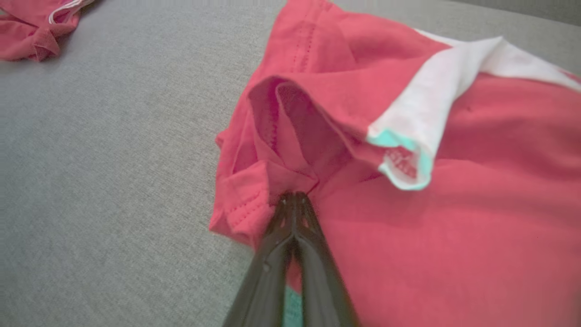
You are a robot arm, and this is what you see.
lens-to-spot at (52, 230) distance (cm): 14.9
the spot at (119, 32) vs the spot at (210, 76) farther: spot at (119, 32)
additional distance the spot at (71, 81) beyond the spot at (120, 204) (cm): 8.6
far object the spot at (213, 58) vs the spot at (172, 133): spot at (213, 58)
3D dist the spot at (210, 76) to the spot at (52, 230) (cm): 16.1
